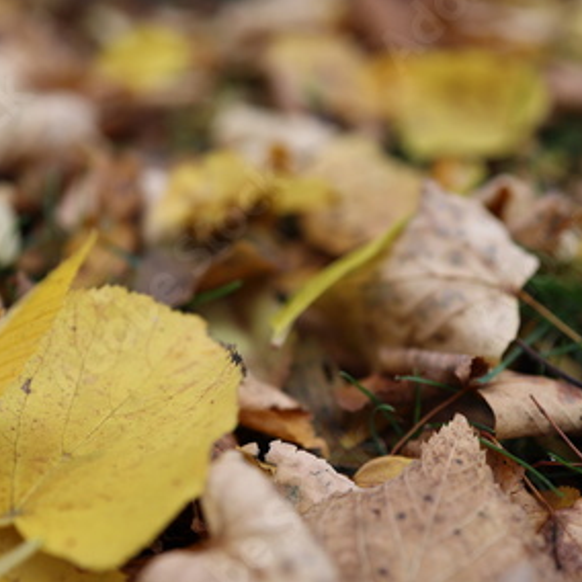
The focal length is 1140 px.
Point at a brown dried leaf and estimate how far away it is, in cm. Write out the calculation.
Location: (449, 281)
Opposite edges: (396, 345), (496, 220)
Span in pixels = √((496 - 396)² + (345 - 220)²) = 160 px
Physical span ≈ 3.9 cm
Depth = focal length · physical span / span in pixels = 1140 · 3.9 / 160 = 27.8 cm
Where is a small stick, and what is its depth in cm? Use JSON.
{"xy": [556, 369], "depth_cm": 26.0}
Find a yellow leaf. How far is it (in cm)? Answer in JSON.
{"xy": [97, 431], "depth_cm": 22.7}
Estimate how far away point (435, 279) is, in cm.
27.7
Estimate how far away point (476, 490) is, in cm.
21.9
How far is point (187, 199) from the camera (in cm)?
33.4
